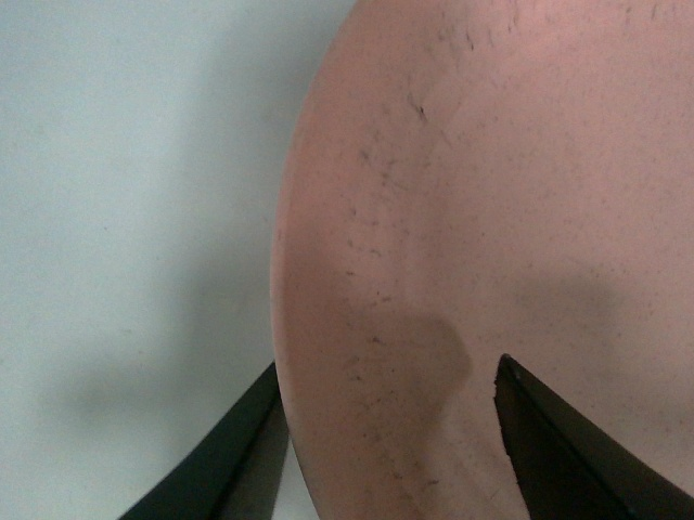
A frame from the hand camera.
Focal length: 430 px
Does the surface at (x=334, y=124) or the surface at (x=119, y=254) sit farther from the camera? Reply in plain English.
The surface at (x=119, y=254) is more distant.
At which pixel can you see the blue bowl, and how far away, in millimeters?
There isn't a blue bowl in this view.
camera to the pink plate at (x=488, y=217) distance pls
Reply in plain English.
About 116 millimeters from the camera.
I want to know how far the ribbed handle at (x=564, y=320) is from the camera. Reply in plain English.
I don't see a ribbed handle.
